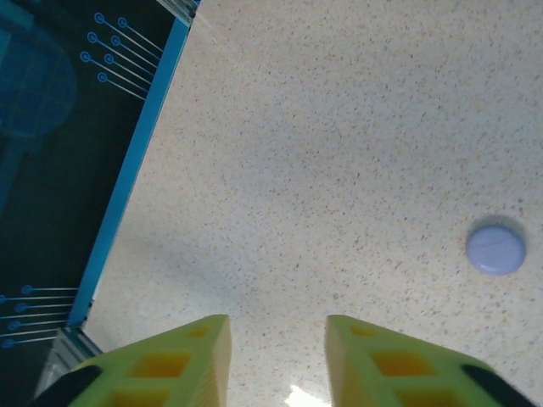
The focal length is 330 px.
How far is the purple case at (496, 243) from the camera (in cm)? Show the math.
Real size: about 4.7 cm
Endpoints: (496, 225), (496, 275)
Apparent size = 275 - 225 = 50 px
Depth = focal length * real size / apparent size = 330 * 4.7 / 50 = 31.0 cm
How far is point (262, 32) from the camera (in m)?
0.554
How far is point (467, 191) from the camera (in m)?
0.355
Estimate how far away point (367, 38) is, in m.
0.451
